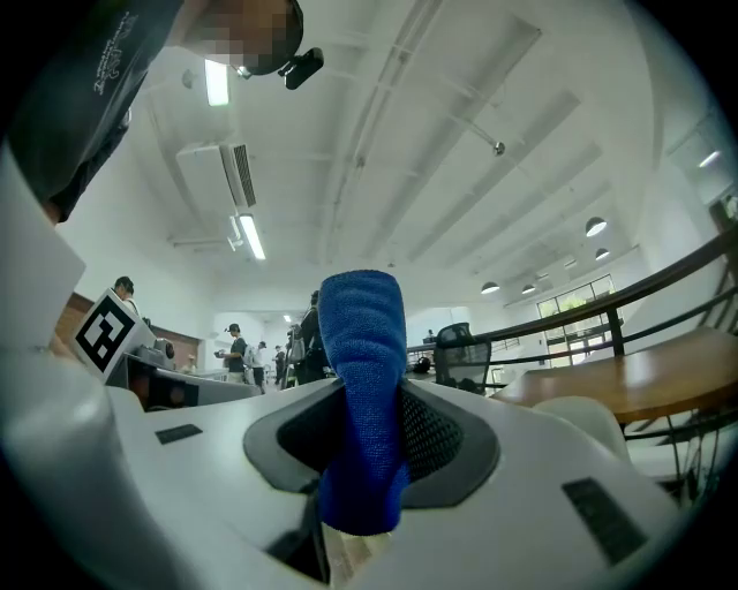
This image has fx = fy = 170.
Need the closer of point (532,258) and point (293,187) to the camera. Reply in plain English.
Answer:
Point (293,187), I think.
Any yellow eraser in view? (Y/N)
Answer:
N
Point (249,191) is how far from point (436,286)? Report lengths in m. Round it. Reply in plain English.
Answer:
I'd say 5.3 m.
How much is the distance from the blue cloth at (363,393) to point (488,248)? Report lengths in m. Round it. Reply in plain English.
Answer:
Straight line: 5.7 m.
